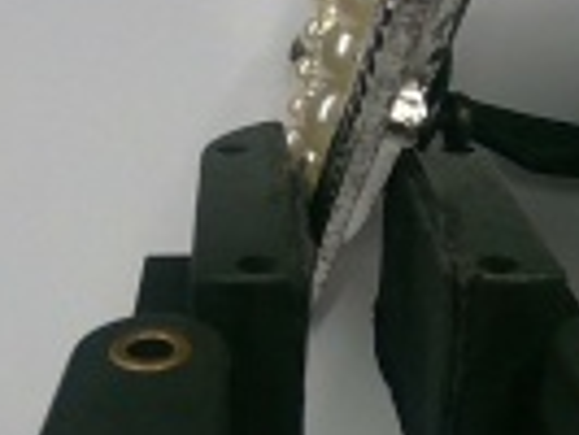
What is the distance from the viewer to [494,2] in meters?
0.209

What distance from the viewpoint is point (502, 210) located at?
9.4 centimetres

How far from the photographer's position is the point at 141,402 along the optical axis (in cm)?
7.0

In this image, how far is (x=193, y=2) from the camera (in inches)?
9.13

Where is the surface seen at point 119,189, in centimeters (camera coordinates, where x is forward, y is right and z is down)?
(20.3, -3.7, -0.6)

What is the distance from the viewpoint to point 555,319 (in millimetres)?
82

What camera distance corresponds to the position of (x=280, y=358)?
0.278 ft

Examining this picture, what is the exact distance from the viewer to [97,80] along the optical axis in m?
0.224

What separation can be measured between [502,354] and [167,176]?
12.9 cm

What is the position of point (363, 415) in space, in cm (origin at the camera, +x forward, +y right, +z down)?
(16.1, 1.3, 3.4)

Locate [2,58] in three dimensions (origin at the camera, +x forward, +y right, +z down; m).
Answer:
(0.237, -0.072, -0.040)

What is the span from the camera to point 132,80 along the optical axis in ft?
0.726

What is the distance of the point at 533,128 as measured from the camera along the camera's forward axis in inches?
7.19
